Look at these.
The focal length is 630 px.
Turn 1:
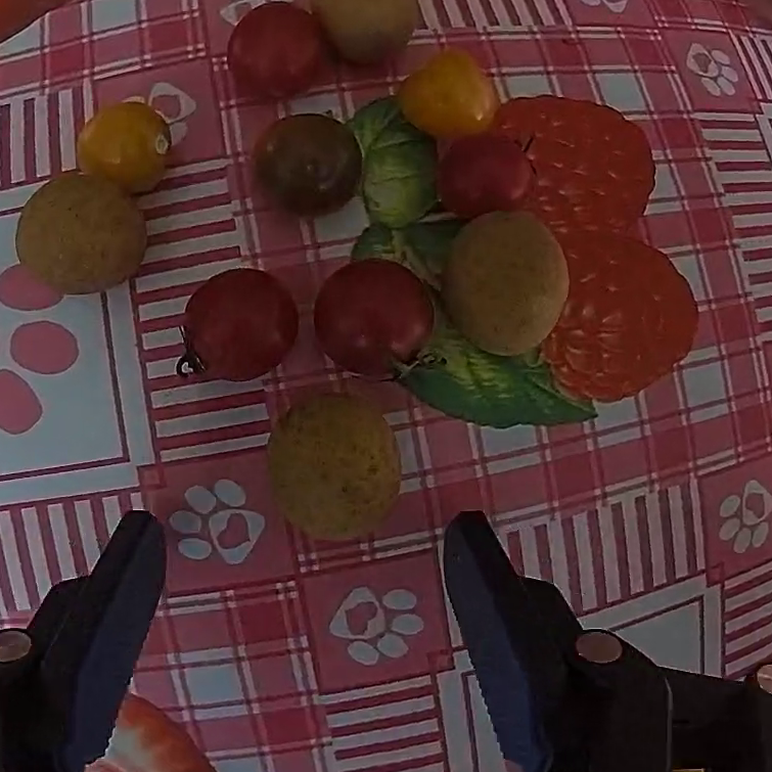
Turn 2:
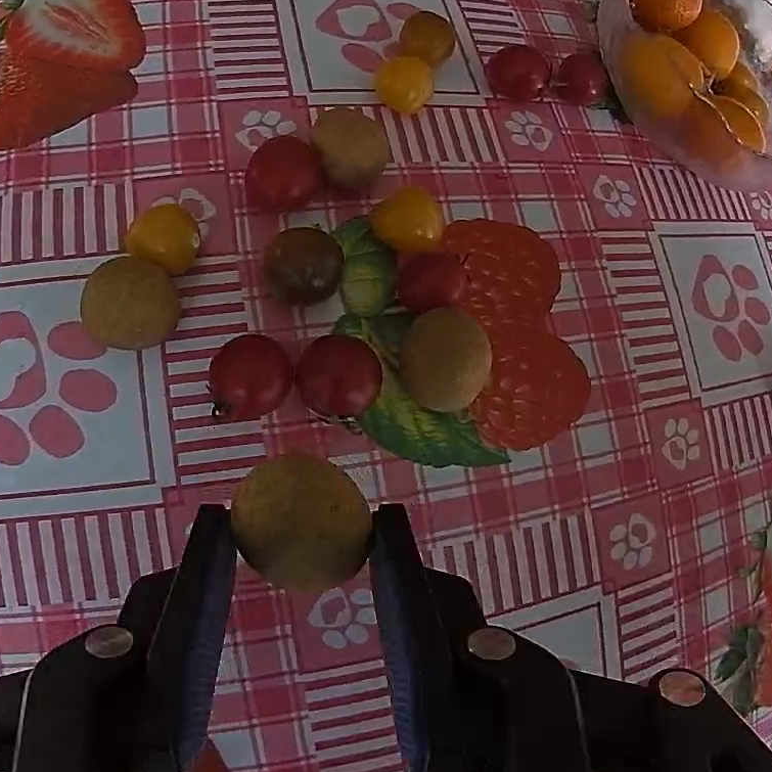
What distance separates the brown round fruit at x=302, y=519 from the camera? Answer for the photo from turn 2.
109mm

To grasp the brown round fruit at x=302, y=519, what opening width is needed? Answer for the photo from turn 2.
25mm

